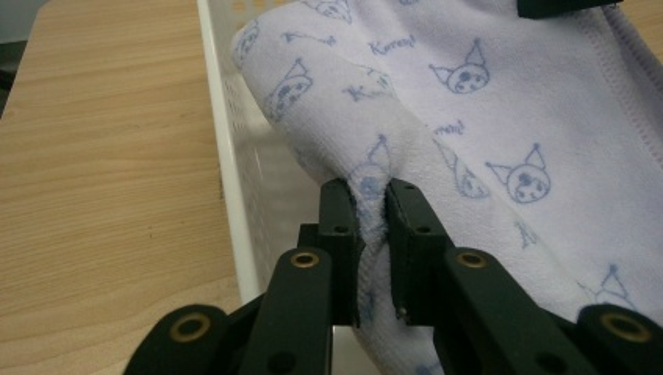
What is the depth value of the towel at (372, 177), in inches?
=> Around 3.9 in.
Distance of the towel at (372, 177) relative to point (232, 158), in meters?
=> Roughly 0.058 m.
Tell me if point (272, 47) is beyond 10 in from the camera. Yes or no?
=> no
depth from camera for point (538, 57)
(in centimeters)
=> It's about 16.9 cm away.
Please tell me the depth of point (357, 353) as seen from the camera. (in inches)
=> Looks like 6.3 in.
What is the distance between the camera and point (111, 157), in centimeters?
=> Its depth is about 23.0 cm.
